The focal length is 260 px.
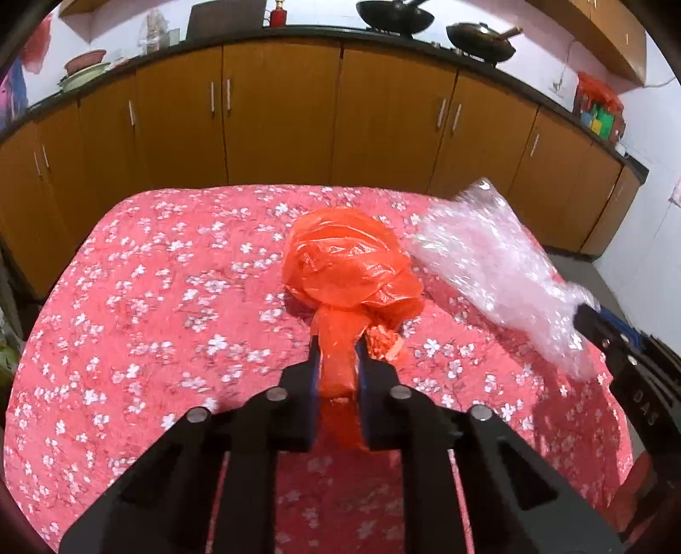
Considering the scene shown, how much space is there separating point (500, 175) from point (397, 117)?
49.1 centimetres

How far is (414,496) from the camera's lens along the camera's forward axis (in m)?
0.040

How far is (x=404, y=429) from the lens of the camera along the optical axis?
0.064m

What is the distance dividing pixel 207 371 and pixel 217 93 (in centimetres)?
89.2

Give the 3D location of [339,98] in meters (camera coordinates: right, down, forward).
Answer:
(-0.001, -0.563, 0.689)

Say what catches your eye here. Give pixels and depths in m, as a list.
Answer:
- orange plastic bag [349, 264]: 0.121 m
- red white-flowered cloth [170, 307]: 0.150 m

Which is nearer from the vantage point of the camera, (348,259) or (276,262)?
(348,259)

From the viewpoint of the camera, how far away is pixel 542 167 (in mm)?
803

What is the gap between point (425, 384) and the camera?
136mm

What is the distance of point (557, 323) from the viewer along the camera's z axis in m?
0.122

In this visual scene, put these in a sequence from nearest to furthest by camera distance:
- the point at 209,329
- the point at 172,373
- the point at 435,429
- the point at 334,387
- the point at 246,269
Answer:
the point at 435,429
the point at 334,387
the point at 172,373
the point at 209,329
the point at 246,269

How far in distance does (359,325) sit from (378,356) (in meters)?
0.019

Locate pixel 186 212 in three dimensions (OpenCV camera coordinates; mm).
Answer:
(-147, -62, 215)

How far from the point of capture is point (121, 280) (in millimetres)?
156

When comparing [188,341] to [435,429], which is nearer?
[435,429]

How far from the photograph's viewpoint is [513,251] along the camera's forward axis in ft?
0.477

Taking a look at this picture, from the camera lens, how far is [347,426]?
0.099m

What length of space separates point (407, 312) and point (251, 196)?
0.623 feet
